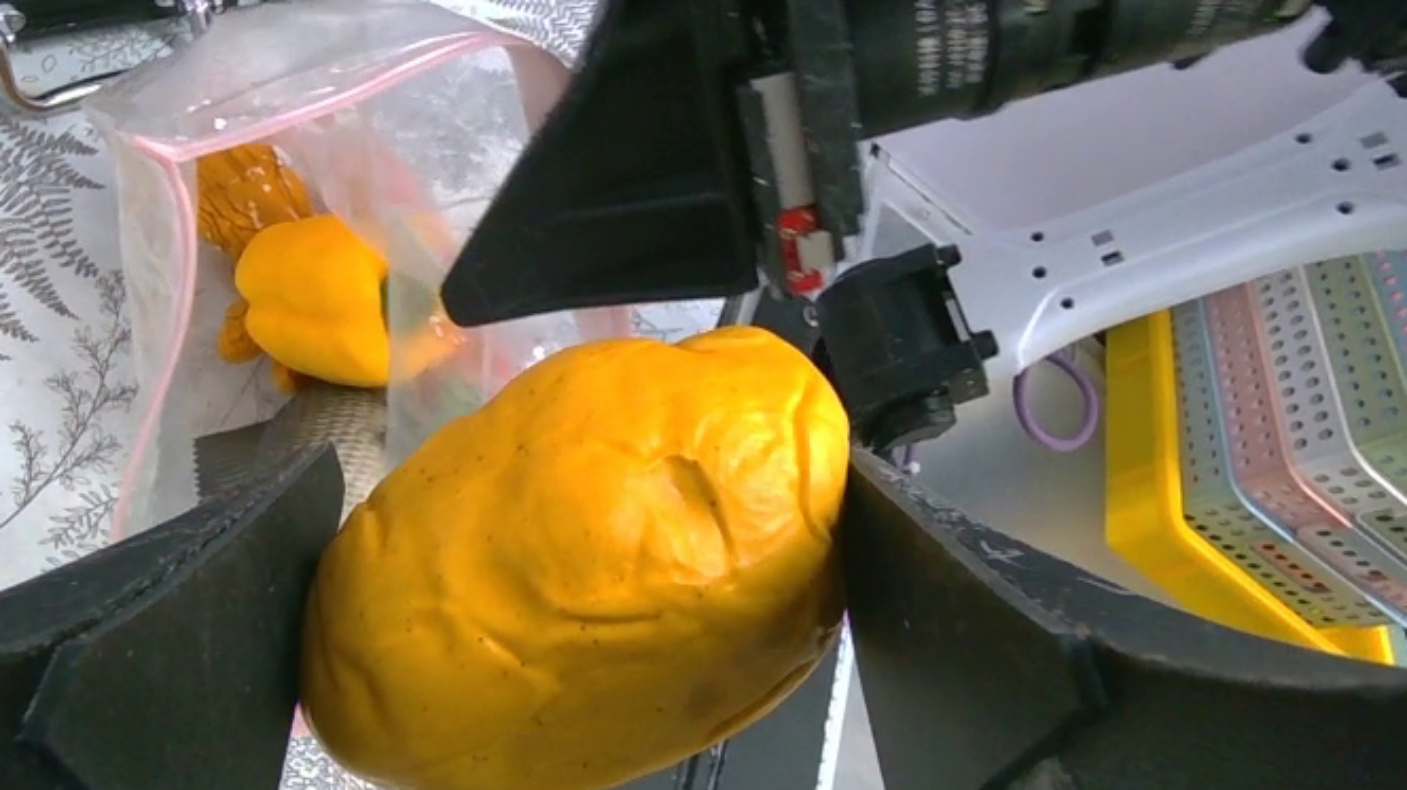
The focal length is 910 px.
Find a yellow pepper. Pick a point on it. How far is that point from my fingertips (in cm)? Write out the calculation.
Where the fingertips would meet: at (580, 472), depth ≈ 14.9 cm
Yellow pepper: at (579, 600), depth ≈ 11.1 cm
Forward = object depth - fingertip depth = 11.1 - 14.9 = -3.8 cm
Right of the fingertips ≈ 0.0 cm
Down from the fingertips ≈ 1.1 cm
Straight-line distance = √(forward² + right² + down²) = √((-3.8)² + 0.0² + 1.1²) = 4.0 cm
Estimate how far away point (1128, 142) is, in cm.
69.0
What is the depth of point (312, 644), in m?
0.122
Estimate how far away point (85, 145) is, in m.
0.413
